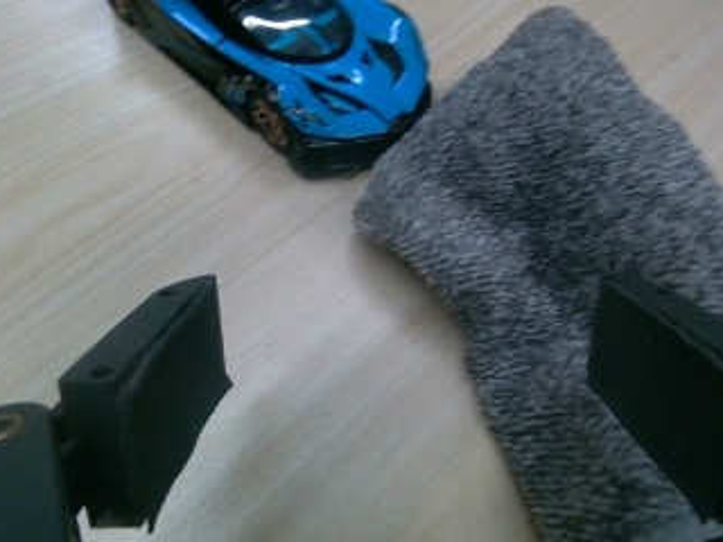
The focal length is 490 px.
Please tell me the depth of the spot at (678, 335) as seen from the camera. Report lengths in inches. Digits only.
2.7
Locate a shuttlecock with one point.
Shuttlecock not visible
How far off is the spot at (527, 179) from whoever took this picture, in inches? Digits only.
5.6
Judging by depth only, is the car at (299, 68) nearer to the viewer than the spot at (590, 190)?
No
